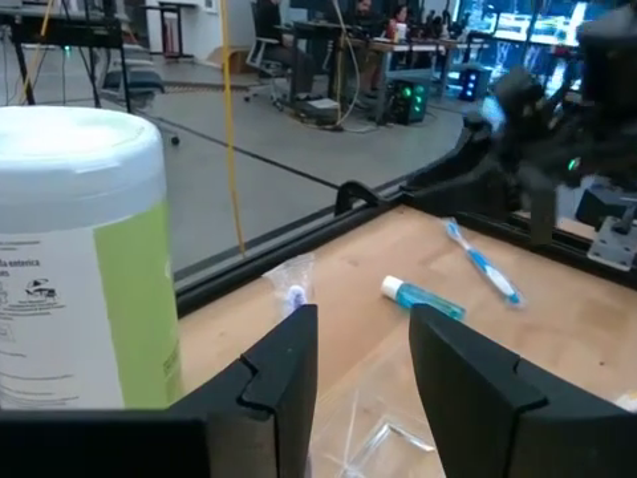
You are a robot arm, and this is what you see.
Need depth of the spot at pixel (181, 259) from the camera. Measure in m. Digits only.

2.146

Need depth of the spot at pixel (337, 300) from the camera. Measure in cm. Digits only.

46.4

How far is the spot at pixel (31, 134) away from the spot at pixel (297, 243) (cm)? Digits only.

36.3

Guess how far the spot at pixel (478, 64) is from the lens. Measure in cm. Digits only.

517.3

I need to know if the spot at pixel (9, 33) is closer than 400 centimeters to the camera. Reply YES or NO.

YES

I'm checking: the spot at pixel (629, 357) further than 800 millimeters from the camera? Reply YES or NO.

NO

